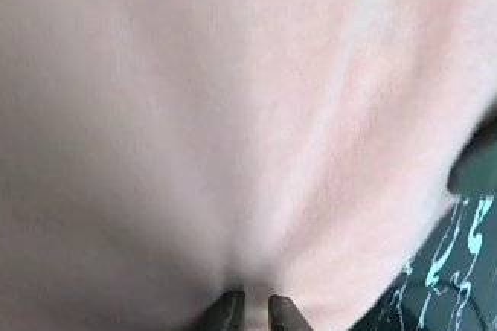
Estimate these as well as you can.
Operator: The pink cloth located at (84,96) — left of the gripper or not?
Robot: yep
